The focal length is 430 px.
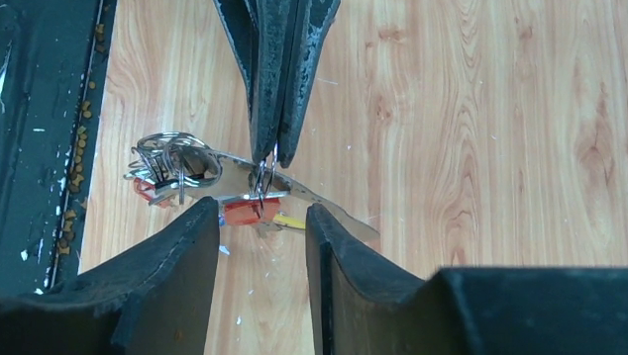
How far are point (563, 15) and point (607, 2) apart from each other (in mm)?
82

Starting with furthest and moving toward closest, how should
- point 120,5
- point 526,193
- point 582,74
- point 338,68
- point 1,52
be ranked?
point 582,74 → point 526,193 → point 338,68 → point 120,5 → point 1,52

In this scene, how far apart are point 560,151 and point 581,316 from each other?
551 mm

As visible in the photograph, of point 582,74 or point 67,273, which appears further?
point 582,74

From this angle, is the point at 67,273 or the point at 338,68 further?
the point at 338,68

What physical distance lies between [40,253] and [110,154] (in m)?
0.10

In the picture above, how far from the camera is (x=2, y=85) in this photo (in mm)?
335

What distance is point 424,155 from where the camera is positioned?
45.7 centimetres

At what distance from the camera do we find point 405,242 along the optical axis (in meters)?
0.44

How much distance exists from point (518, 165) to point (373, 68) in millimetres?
198

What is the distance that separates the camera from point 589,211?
0.52 meters

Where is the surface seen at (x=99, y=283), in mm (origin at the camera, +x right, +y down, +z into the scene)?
(-40, 20, 77)

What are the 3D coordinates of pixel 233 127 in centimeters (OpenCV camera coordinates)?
(-7.7, -4.8, 39.6)

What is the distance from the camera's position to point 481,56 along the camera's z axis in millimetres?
500

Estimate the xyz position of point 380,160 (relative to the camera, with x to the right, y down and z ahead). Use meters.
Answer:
(0.067, -0.018, 0.440)

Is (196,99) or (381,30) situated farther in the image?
(381,30)

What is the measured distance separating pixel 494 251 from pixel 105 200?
391mm

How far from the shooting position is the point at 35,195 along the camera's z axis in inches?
13.21

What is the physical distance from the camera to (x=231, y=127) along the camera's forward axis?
0.40 m

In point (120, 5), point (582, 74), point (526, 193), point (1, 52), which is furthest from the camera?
point (582, 74)

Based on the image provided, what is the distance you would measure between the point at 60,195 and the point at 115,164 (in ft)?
0.17

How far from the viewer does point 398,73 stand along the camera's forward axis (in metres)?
0.46

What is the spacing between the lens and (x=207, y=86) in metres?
0.39
